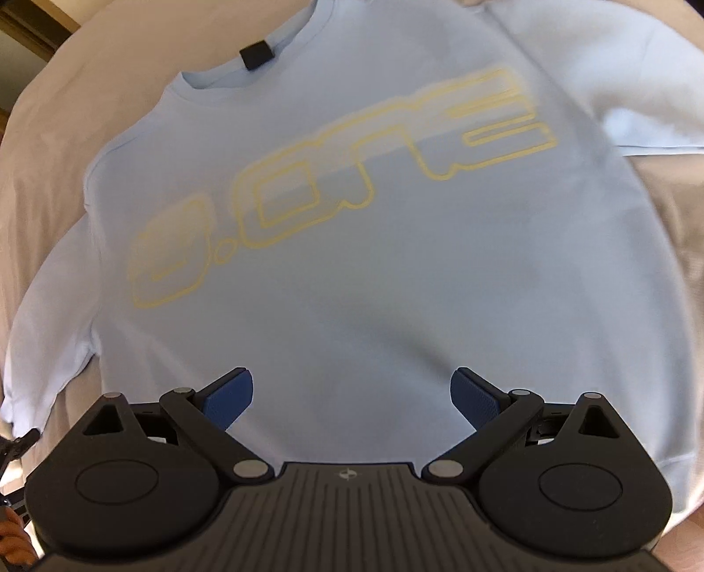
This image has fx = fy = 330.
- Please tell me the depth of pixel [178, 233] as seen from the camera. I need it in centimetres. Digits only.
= 22.3
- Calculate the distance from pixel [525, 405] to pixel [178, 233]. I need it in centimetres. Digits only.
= 24.7
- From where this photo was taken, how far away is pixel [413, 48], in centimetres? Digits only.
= 20.1
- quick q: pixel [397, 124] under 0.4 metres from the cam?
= yes
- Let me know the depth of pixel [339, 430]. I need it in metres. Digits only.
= 0.175
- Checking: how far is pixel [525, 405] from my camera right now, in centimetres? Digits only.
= 8.0
